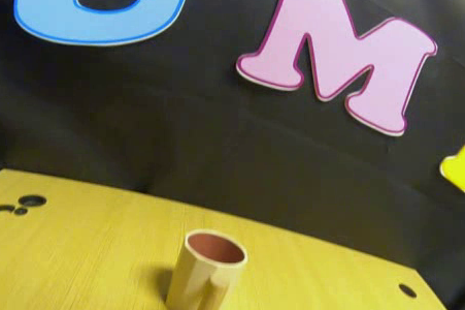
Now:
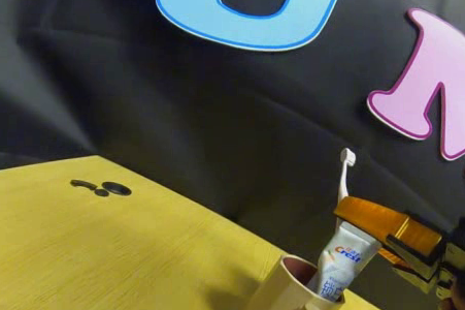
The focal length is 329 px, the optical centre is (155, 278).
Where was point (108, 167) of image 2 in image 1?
[18, 179]
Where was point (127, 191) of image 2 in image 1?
[42, 200]
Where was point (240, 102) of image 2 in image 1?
[117, 92]
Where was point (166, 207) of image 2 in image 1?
[81, 202]
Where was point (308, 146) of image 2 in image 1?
[192, 117]
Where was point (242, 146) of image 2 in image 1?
[130, 131]
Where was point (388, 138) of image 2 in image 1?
[263, 95]
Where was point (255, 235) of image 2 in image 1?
[167, 200]
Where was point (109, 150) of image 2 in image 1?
[13, 160]
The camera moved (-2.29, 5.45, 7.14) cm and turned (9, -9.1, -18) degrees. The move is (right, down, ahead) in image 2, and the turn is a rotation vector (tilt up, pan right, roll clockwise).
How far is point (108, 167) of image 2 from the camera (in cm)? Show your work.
Same point in image 1: (18, 179)
Lens distortion: too large to triangulate
Estimated depth ≈ 61.6 cm
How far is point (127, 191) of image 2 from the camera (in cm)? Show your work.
Same point in image 1: (42, 200)
Lens distortion: too large to triangulate
Estimated depth ≈ 54.2 cm
